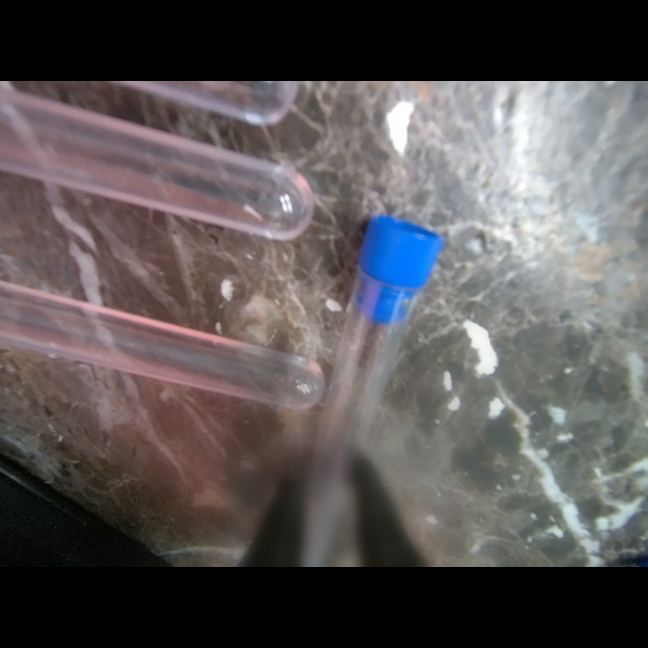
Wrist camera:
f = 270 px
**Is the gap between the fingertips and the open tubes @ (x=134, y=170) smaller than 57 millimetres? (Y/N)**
N

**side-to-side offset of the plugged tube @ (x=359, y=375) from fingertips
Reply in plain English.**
Should be 9 millimetres right.

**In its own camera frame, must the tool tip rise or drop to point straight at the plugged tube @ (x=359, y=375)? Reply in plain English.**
Needs to go up.

